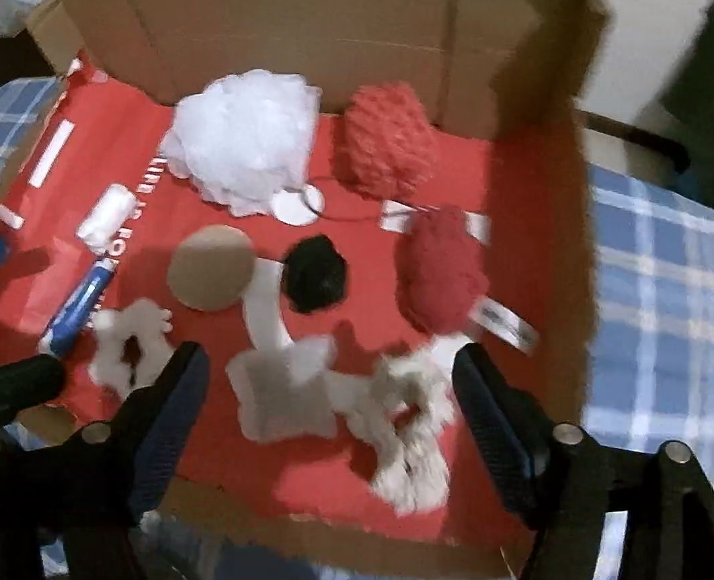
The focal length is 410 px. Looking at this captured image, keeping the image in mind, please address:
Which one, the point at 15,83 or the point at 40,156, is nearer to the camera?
the point at 40,156

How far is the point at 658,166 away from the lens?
1.101 meters

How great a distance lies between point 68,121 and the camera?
0.809ft

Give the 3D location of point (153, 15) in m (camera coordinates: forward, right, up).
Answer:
(0.208, -0.135, 0.181)

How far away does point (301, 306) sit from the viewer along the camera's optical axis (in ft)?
0.717

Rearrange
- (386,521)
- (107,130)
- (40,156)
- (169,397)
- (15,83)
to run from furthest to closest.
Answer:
(15,83) → (107,130) → (40,156) → (386,521) → (169,397)

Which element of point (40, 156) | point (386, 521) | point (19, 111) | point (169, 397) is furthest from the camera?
point (19, 111)

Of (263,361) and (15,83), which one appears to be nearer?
(263,361)

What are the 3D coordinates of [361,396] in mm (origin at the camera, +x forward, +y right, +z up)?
(202, 3, -53)

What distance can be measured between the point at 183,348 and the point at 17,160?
0.802ft

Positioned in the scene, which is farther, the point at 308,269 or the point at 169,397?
the point at 308,269

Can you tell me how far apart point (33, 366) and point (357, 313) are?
0.540 ft

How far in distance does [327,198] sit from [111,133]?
187mm

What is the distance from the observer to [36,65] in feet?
2.598

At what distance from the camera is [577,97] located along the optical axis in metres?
0.182

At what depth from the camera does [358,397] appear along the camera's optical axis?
0.211 m

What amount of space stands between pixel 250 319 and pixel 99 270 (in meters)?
0.106

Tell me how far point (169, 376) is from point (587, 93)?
53.49 inches

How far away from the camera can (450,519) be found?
0.184 metres

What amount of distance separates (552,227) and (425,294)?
0.253 feet

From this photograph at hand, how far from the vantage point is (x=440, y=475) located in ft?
0.553

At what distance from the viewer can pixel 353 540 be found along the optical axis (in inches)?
6.63

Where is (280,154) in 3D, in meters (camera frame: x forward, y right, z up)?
(0.217, -0.042, 0.074)
